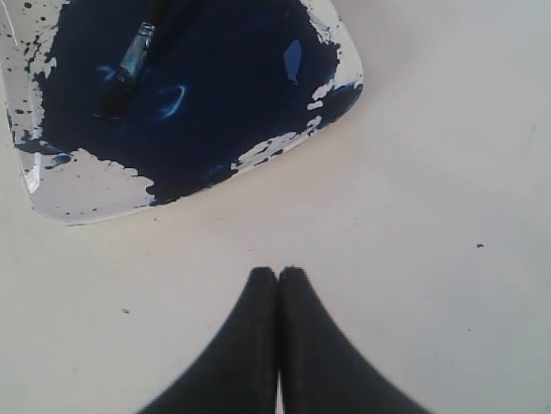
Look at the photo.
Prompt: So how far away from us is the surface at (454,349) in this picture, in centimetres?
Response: 25.6 cm.

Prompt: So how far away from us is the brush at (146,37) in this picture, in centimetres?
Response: 31.4 cm.

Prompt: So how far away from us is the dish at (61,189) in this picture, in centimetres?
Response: 27.8 cm.

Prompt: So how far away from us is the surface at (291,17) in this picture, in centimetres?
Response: 32.4 cm.

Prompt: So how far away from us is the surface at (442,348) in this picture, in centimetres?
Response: 25.6 cm.

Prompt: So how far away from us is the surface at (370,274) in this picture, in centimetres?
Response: 27.1 cm.

